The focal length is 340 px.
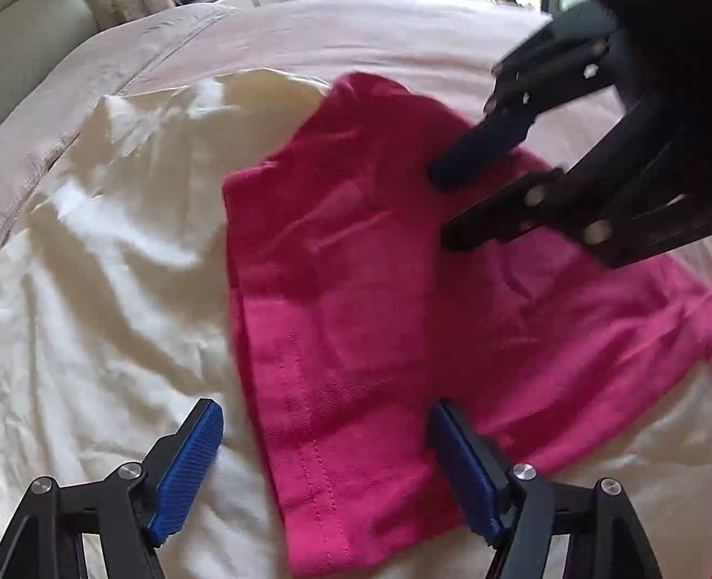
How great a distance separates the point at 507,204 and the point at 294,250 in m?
0.09

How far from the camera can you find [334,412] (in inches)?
4.62

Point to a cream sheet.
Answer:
[83,296]

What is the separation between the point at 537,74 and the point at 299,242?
0.12m

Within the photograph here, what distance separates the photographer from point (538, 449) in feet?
0.34

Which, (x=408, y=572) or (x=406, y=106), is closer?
(x=408, y=572)

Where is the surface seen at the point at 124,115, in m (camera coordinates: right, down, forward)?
(-0.250, -0.202, 0.271)

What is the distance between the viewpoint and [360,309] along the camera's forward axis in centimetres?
13.3

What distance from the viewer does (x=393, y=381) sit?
0.12 metres

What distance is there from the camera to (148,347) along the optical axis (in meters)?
0.14

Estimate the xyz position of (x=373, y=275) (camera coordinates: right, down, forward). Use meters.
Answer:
(0.007, -0.006, 0.137)

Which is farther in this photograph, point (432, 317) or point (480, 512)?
point (432, 317)

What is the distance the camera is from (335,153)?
0.16 metres

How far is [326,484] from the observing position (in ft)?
0.34

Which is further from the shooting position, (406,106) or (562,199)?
(406,106)

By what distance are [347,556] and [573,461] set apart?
3.68 inches

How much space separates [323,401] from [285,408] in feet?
0.05

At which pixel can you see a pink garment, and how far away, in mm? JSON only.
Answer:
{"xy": [382, 323], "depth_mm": 129}

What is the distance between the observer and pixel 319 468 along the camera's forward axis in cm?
10.9
